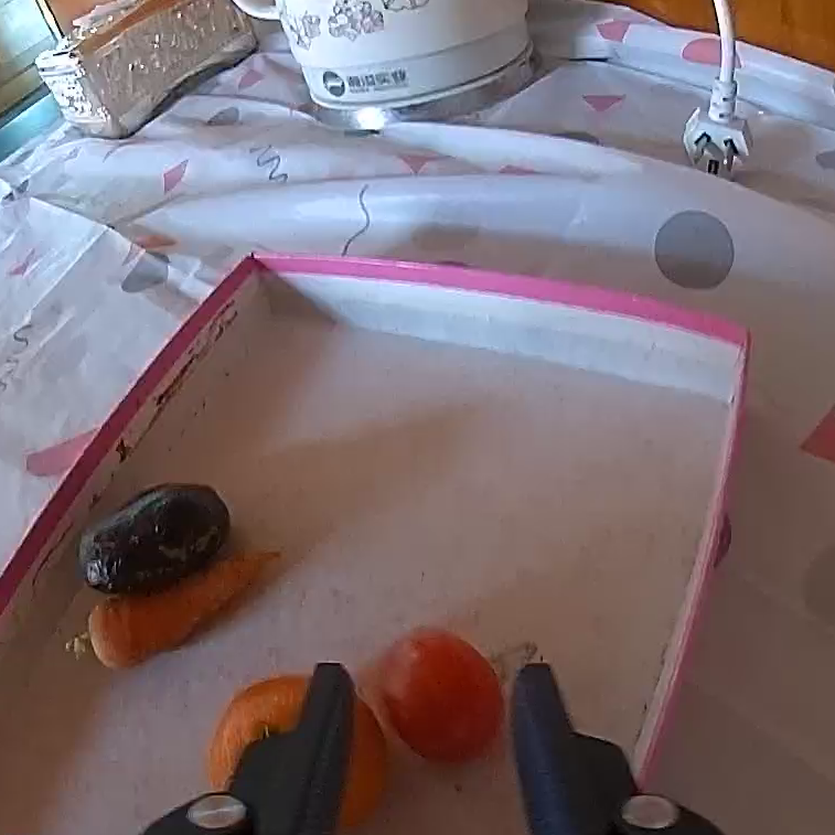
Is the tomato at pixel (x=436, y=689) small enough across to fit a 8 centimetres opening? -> yes
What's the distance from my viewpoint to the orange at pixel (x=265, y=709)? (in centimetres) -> roughly 14.1 centimetres
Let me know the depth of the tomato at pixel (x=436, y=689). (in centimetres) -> roughly 14.6 centimetres
